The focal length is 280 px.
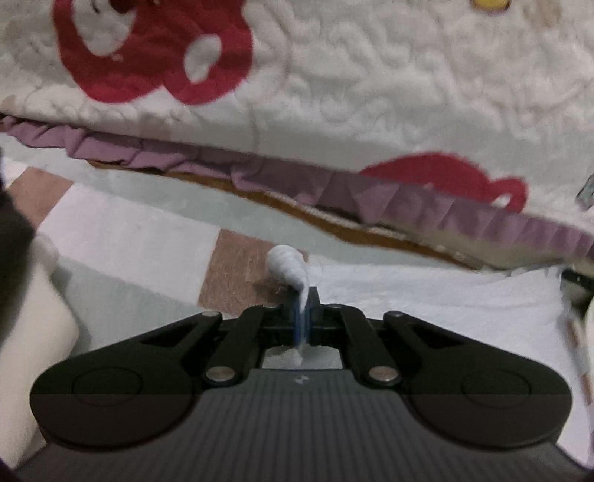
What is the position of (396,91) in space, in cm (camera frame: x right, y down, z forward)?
(7.3, -10.8, 18.2)

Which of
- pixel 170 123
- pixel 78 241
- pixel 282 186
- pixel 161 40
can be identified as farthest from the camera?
pixel 282 186

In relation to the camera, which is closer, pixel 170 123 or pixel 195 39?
pixel 195 39

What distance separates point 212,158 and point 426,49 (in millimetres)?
197

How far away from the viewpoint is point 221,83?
186mm

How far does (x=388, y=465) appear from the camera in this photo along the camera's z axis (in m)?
0.033

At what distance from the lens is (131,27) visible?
0.488 feet

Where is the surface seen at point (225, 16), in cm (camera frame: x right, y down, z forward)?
(-5.4, -15.9, 15.1)

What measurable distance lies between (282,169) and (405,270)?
0.145 meters

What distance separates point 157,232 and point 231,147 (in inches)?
3.75

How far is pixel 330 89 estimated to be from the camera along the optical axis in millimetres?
186

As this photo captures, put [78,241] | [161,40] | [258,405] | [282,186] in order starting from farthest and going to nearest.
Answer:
[282,186], [161,40], [78,241], [258,405]

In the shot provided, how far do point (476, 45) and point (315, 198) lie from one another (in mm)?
200

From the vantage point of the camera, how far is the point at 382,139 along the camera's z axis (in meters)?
0.209

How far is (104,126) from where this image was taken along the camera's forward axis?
0.198m

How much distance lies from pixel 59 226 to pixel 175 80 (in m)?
0.142

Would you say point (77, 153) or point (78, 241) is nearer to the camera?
point (78, 241)

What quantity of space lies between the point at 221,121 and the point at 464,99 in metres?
0.198

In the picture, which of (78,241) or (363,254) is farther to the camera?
(363,254)

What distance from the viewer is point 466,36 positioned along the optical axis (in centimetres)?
14.3

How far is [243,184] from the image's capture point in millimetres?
235

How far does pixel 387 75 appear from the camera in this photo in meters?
0.175

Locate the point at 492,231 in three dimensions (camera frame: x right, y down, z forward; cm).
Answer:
(22.2, -0.3, 26.7)
